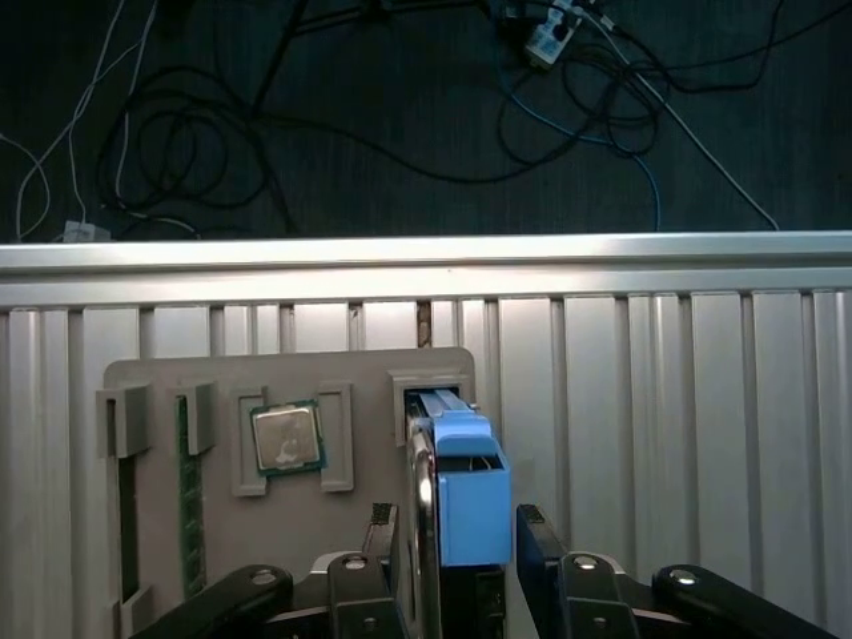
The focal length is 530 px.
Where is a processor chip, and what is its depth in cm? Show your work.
Pixel: (288, 445)
Endpoints: (283, 405), (291, 470)
Apparent span = sqrt((291 - 283)**2 + (470 - 405)**2) = 65 px
Real span ~ 3.5 cm
Depth = focal length * real span / apparent span = 530 * 3.5 / 65 = 28.5 cm
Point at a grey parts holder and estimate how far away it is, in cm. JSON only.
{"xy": [285, 519], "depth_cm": 29.2}
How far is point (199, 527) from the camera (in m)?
0.28
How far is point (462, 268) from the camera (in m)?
0.31
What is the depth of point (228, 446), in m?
0.29
